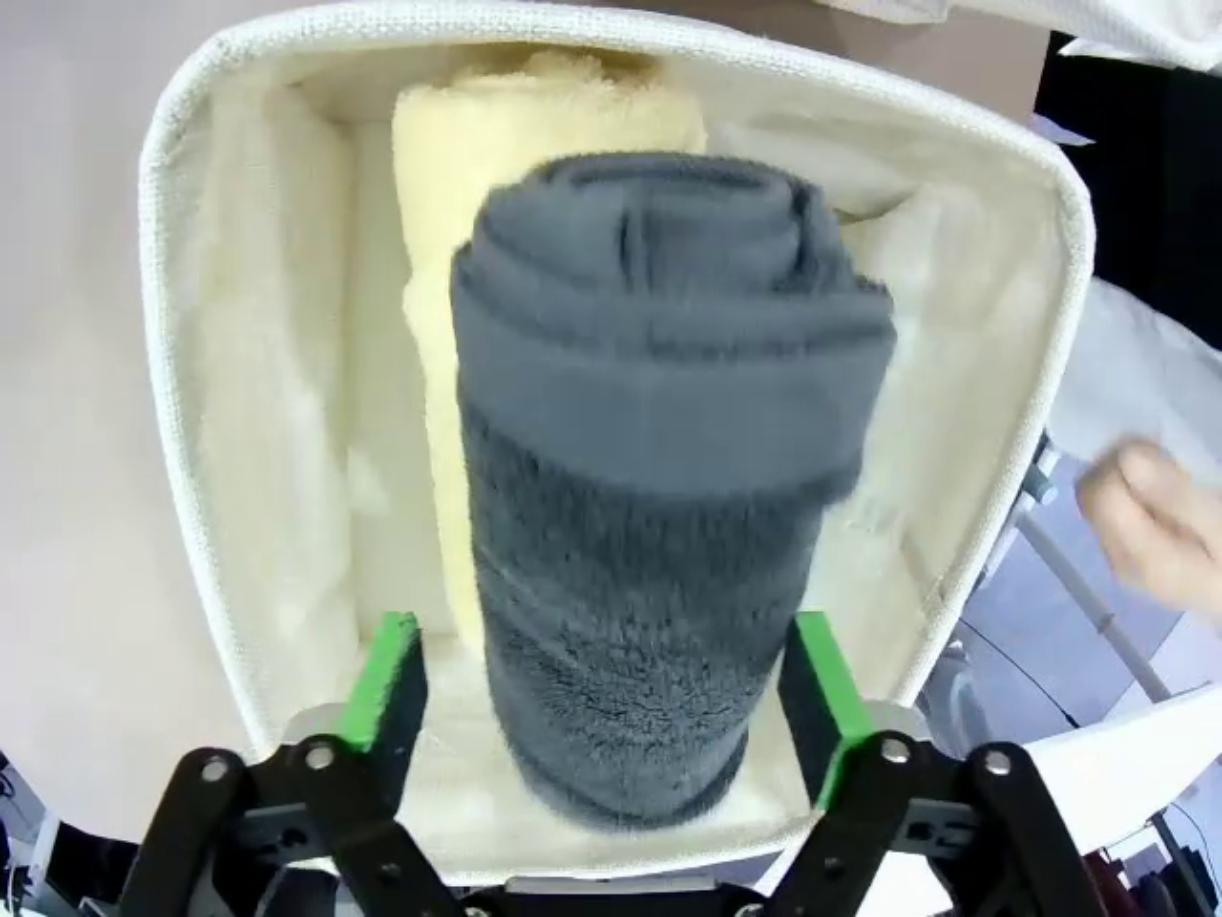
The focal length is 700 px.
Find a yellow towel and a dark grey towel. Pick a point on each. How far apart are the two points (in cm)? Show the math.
Yellow towel: pixel (472, 134), depth ≈ 14.1 cm
Dark grey towel: pixel (676, 342), depth ≈ 9.7 cm
Gap in the image plane ≈ 7.0 cm
Depth gap = 14.1 - 9.7 = 4.4 cm
Total distance = √(gap in the image plane² + depth gap²) = √(7.0² + 4.4²) = 8.3 cm
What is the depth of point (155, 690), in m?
0.326
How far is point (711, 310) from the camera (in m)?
0.097
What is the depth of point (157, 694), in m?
0.328
